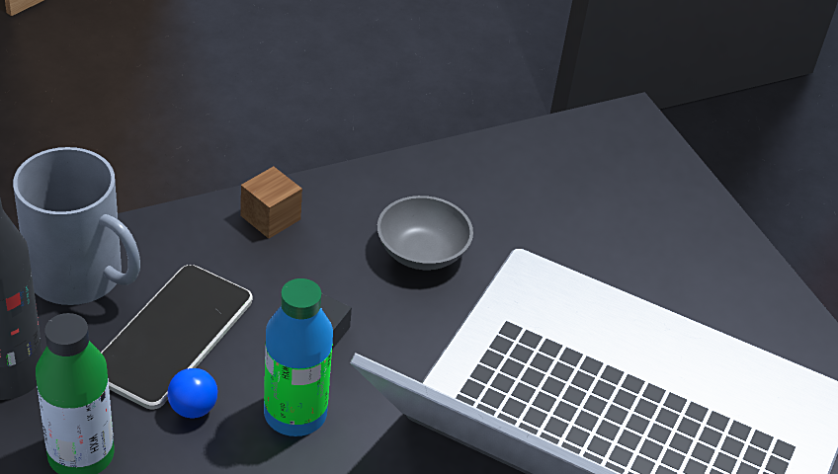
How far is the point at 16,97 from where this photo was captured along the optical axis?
2512 mm

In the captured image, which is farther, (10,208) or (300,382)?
(10,208)

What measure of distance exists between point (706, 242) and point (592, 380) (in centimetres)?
22.8

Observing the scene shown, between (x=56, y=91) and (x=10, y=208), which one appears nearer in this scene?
(x=10, y=208)

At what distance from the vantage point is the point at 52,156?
1241 mm

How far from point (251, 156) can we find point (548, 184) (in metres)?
1.11

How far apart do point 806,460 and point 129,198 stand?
142.1 centimetres

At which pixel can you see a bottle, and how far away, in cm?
(74, 399), 106.8 cm

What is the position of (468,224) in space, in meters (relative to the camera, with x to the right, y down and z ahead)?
(0.045, -0.011, 1.333)

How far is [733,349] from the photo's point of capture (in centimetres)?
127.7

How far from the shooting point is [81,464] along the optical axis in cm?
112.3

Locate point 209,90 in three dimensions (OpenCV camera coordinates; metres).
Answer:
(-0.367, -0.256, 2.571)

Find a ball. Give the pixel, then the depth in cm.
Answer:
[192,393], 115.9 cm

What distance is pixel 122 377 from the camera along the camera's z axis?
1.20 meters

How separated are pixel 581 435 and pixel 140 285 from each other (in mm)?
403

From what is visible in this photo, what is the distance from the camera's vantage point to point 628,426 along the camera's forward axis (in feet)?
3.95

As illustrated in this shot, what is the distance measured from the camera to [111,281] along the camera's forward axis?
4.168 feet

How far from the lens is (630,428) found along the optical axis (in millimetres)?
1203
